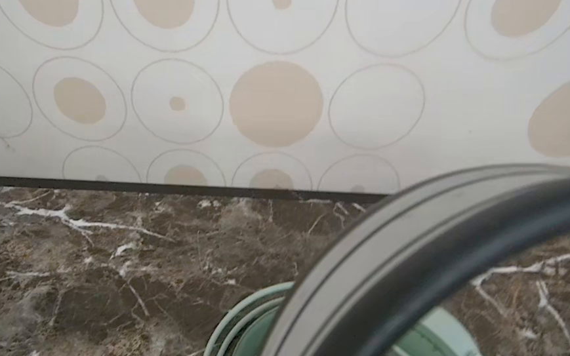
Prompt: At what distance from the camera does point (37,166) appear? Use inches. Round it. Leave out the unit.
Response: 22

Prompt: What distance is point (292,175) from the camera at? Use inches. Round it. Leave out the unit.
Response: 22

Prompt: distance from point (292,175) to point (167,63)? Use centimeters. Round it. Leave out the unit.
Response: 20

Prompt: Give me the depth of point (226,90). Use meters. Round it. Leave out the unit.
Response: 0.49

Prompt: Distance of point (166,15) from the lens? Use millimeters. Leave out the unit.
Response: 431

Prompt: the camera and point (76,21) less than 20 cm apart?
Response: no

